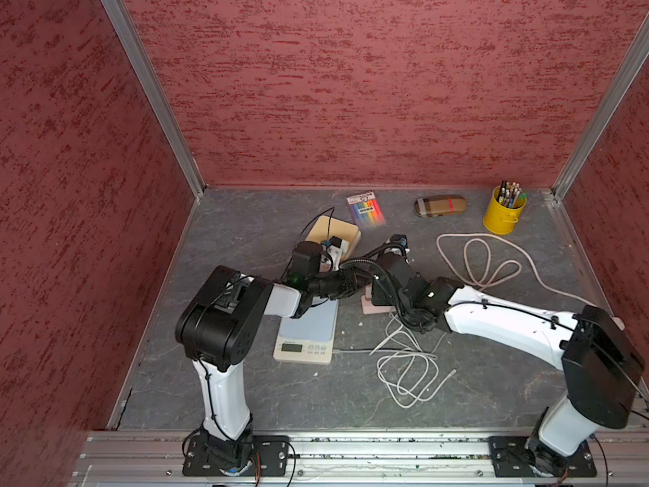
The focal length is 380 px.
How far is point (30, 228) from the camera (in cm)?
63.3
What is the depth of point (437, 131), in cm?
108.6
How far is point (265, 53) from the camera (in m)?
0.918
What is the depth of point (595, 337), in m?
0.508
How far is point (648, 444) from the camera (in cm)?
78.9
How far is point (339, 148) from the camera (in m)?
1.137
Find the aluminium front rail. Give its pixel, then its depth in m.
(313, 456), 0.767 m
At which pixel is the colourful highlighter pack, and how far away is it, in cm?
(365, 212), 115.6 cm
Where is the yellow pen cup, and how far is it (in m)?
(498, 219), 1.070 m
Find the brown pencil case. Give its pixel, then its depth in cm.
(439, 205), 115.8 cm
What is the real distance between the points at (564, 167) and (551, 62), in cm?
38.4
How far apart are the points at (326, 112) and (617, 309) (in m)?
0.941
